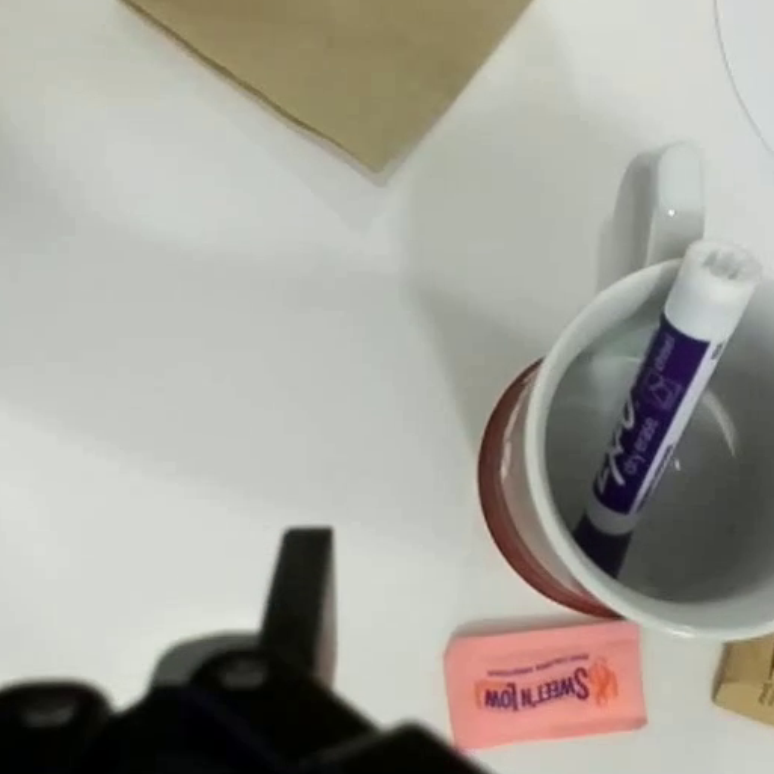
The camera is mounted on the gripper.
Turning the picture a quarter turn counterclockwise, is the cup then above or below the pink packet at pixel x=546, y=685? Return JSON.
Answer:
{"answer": "above"}
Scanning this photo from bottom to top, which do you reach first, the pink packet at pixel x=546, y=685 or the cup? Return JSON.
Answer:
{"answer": "the pink packet"}
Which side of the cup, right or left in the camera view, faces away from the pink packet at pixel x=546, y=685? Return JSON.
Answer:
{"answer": "right"}
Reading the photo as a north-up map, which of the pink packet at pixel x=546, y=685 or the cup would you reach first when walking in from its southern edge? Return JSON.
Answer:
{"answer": "the pink packet"}
